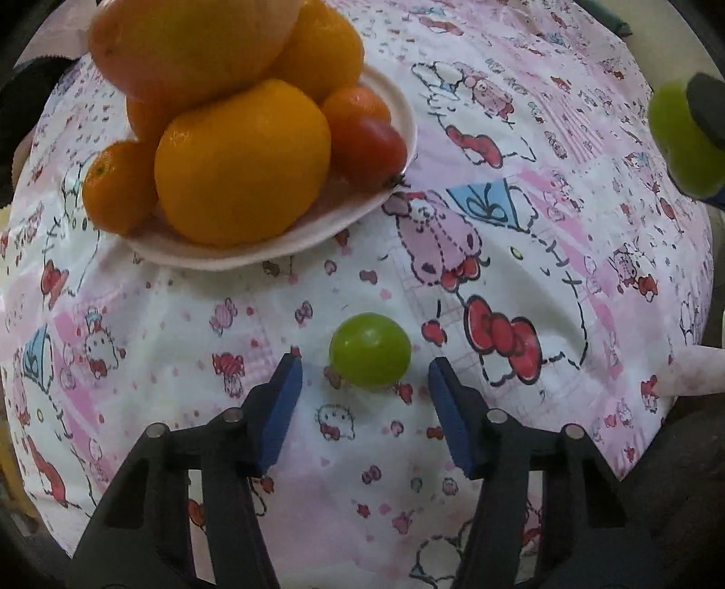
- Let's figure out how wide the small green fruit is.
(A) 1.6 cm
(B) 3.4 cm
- B
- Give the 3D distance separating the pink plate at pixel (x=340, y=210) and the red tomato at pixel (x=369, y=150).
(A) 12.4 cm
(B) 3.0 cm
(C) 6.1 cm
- B
